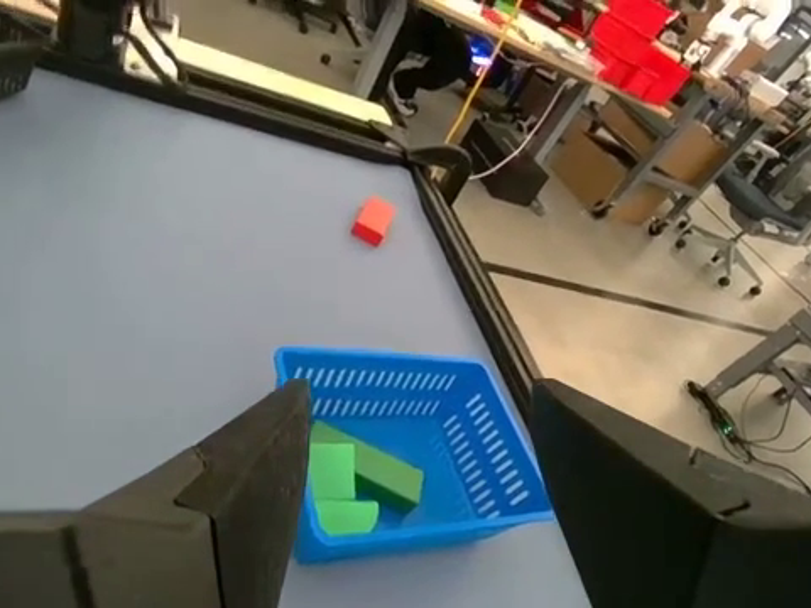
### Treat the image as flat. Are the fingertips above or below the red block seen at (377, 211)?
below

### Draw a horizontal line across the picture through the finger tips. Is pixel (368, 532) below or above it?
below

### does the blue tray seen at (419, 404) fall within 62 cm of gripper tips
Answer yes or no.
yes

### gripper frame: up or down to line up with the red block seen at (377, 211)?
down

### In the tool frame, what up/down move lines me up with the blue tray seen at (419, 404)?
down by 13.6 cm

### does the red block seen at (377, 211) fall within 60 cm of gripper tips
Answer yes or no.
yes

